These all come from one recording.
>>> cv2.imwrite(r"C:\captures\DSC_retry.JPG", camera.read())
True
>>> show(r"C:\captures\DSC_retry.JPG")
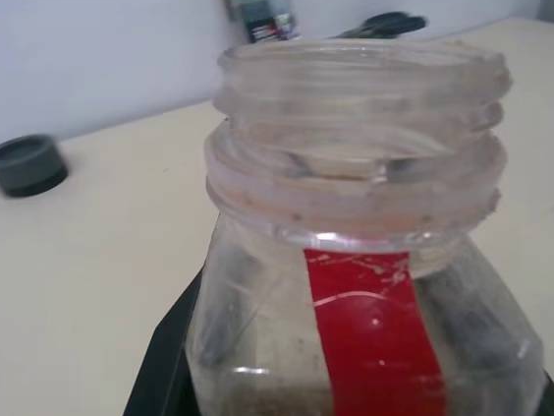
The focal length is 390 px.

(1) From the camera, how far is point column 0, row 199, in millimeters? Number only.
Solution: 375
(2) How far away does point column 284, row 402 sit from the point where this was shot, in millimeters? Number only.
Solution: 73
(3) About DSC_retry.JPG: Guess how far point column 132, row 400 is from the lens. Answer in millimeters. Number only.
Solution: 62
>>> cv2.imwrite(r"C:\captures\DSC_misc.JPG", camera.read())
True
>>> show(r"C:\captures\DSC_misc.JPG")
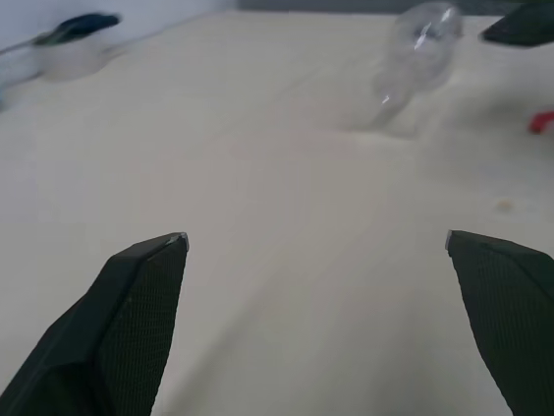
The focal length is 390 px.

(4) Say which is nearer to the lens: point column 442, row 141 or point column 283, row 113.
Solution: point column 442, row 141
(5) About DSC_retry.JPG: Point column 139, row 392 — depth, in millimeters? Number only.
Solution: 63
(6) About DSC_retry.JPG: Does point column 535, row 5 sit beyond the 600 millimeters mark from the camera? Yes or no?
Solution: yes
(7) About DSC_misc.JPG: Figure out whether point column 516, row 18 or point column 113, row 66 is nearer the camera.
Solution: point column 516, row 18
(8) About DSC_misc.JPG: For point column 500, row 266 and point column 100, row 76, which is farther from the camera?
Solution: point column 100, row 76
